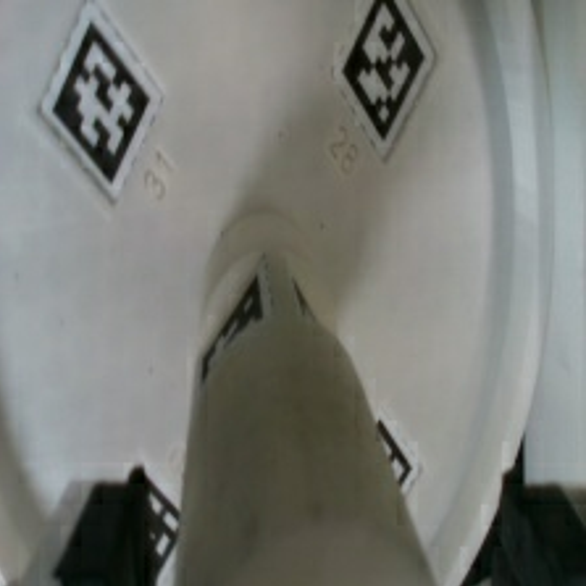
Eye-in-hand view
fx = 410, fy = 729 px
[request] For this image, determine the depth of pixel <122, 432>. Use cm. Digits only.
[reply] 14.5
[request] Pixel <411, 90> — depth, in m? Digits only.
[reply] 0.138
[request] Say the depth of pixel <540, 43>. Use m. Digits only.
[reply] 0.130
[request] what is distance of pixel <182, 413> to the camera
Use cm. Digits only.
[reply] 14.7
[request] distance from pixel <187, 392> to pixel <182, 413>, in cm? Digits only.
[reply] 0.5
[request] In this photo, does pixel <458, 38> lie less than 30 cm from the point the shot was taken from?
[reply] Yes
